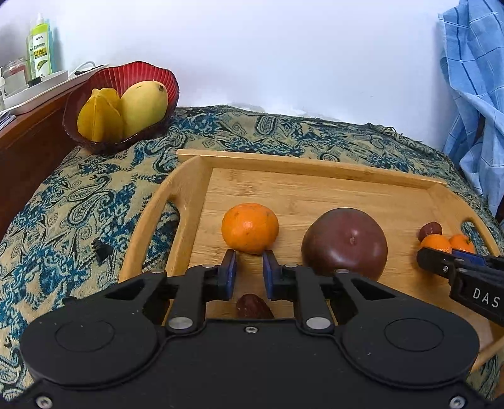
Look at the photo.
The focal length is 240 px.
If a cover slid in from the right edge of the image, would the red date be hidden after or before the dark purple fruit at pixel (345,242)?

after

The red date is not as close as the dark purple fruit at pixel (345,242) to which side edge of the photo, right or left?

right

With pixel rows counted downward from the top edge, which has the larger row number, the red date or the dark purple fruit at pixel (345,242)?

the red date

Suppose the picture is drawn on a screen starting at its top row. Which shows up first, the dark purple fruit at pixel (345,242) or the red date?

the dark purple fruit

